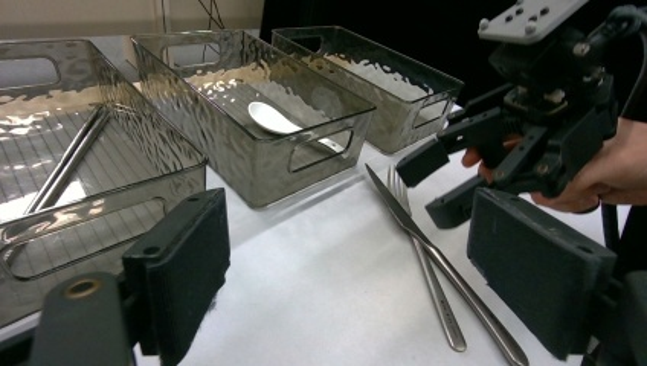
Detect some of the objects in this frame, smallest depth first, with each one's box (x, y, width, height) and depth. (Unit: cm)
1. silver table knife: [366, 165, 164, 201], 24.1 cm
2. silver fork: [386, 166, 81, 186], 24.3 cm
3. clear gray plastic bin: [0, 40, 206, 288], 30.9 cm
4. white spoon: [249, 101, 96, 51], 40.6 cm
5. clear gray plastic bin: [131, 30, 244, 179], 47.9 cm
6. clear gray plastic bin: [272, 26, 192, 128], 52.5 cm

